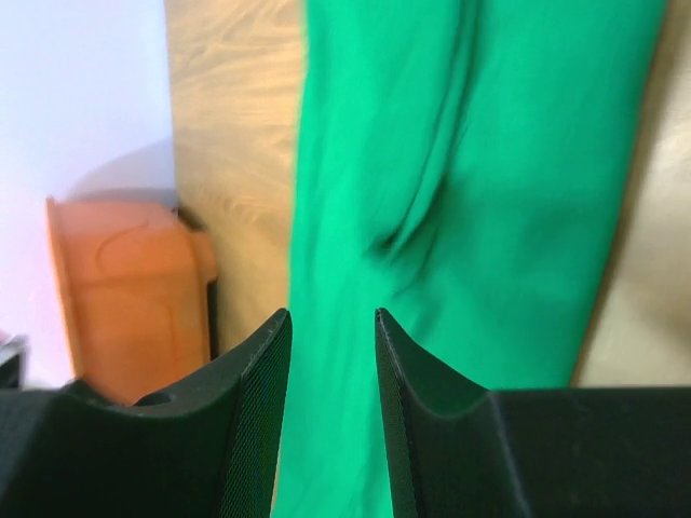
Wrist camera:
Looking through the camera, the surface at (333, 130) is about 26.4 cm away.
A string stretched from the surface at (215, 190) to the surface at (146, 118) would measure 25.9 cm.
From the camera's viewpoint, the closer of the surface at (306, 123) and the surface at (215, 190) is the surface at (306, 123).
